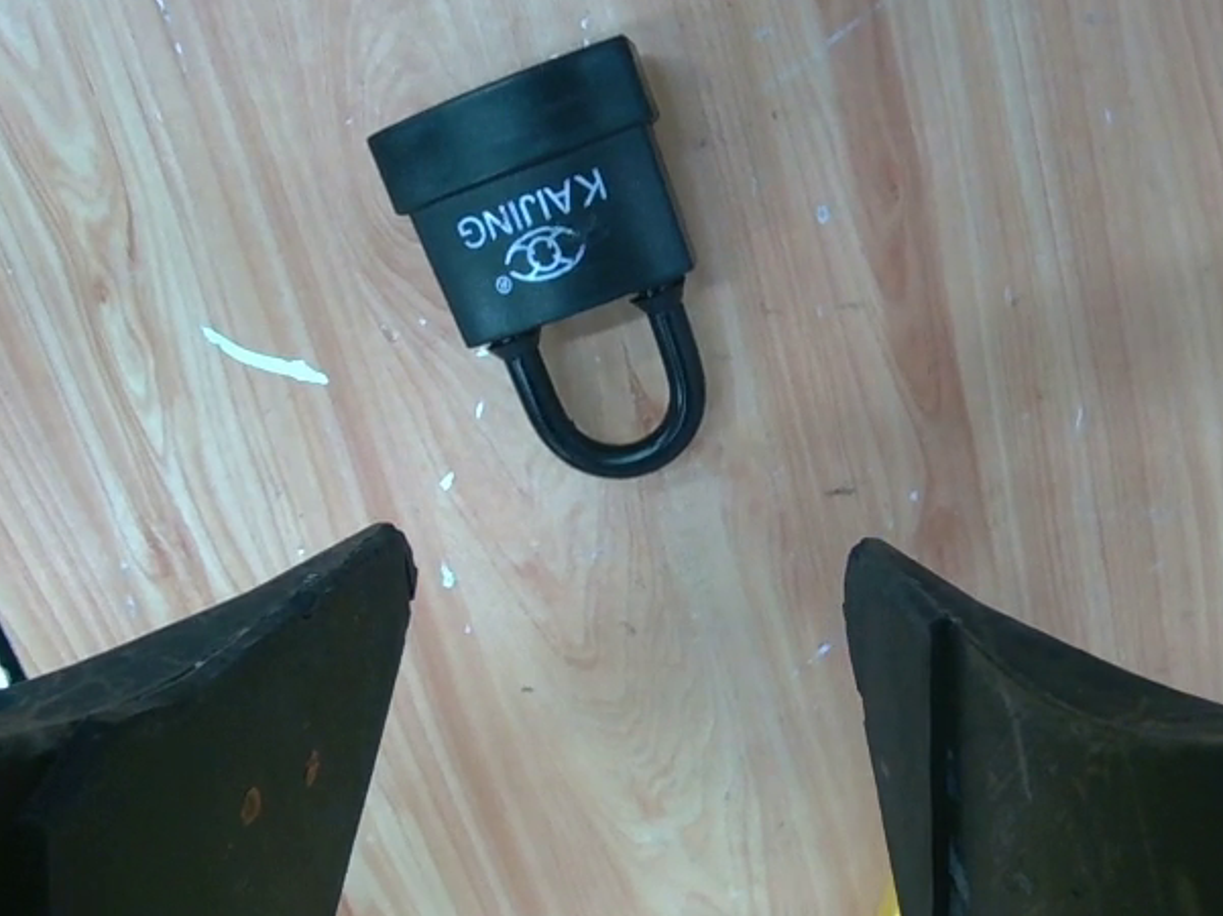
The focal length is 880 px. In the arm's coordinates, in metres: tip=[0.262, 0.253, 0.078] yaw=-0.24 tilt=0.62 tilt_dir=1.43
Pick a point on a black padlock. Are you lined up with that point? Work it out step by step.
Black padlock: pixel (519, 169)
Going straight down, the gripper lands at: (655, 456)
Error right in the picture ≈ -0.024 m
Error up in the picture ≈ 0.064 m
Picture right, in the arm's axes = (cos(yaw), sin(yaw)) = (cos(-0.24), sin(-0.24)) = (0.971, -0.238)
Picture up, in the arm's axes = (-sin(yaw), cos(yaw)) = (0.238, 0.971)
Move = error right × picture right + error up × picture up = -0.024 × (0.971, -0.238) + 0.064 × (0.238, 0.971) = (-0.008, 0.068) m
New position = tip + move = (0.262, 0.253) + (-0.008, 0.068) = (0.254, 0.321) m
Length of the move = √((-0.008)² + 0.068²) = 0.068 m
Lined up (within 0.02 m)? 0.068 ≥ 0.02, so no
